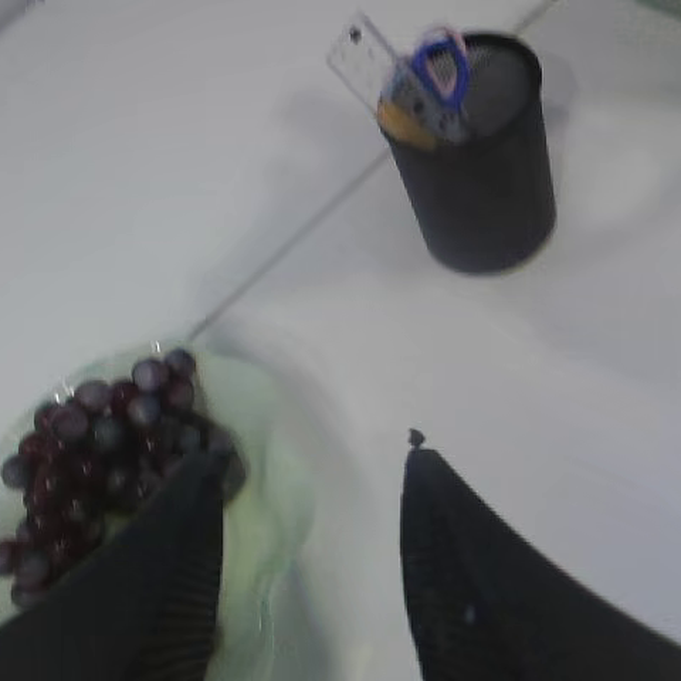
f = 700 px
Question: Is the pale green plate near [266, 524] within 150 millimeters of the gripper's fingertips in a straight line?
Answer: no

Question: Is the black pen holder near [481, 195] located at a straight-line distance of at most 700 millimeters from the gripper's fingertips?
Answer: yes

